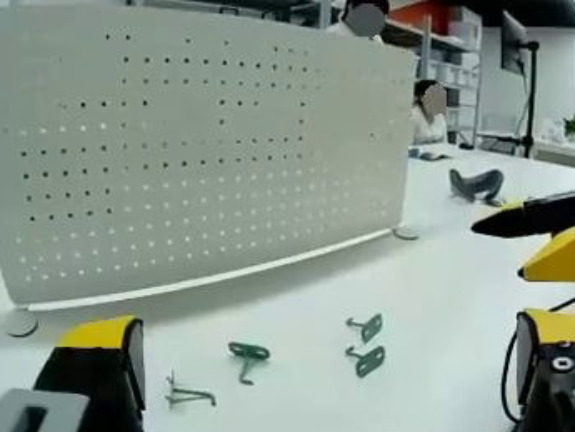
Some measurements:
The real-world distance between the green hook located at (247,357) and the surface at (410,102) is approximately 0.547 m.
The z-distance from the camera to the surface at (230,27) is 0.405 m.
In this image, the depth of the white perforated mounting plate located at (182,147) is roughly 0.427 m.
The surface at (490,117) lies at a distance from the white perforated mounting plate located at (182,147) of about 5.147 m.
The distance from the surface at (464,132) to the surface at (487,276) is 4.681 m.
The depth of the surface at (490,117) exceeds that of the surface at (487,276) by 3.835 m.
